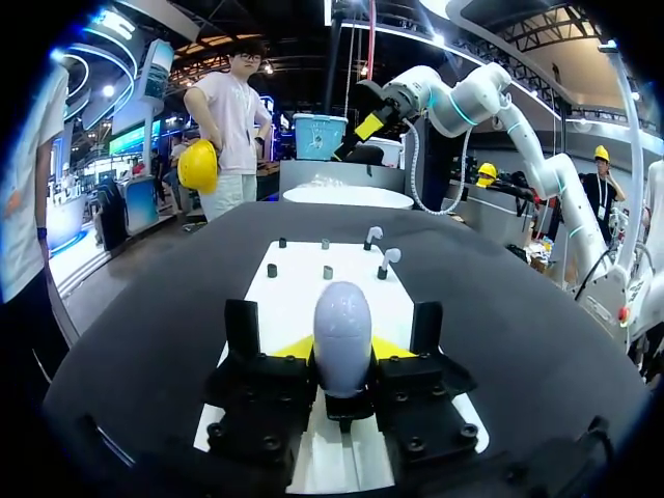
(1) Checking: how far is point 496,172 from my camera right now? Report lengths in mm. Number only.
Solution: 1682
(2) Checking: how far is point 418,393 from my camera right now? Report lengths in mm. Number only.
Solution: 64
(3) Checking: how far is point 236,153 from my camera right now? Report lengths in mm. Number only.
Solution: 796
(4) Checking: how far is point 461,97 from my camera right now? Report lengths in mm. Number only.
Solution: 310
(5) Checking: how far is point 505,150 from my camera right now? Report lengths in mm. Number only.
Solution: 3798
(6) Checking: how far is point 516,236 from my camera right now? Report lengths in mm. Number only.
Solution: 1609
(7) Work out how far point 324,417 is from the camera's viewpoint. Report lengths in mm. Number only.
Solution: 91
(8) Next, the distance between point 505,150 and point 516,236. Report lengths in mm. Number only.
Solution: 3985
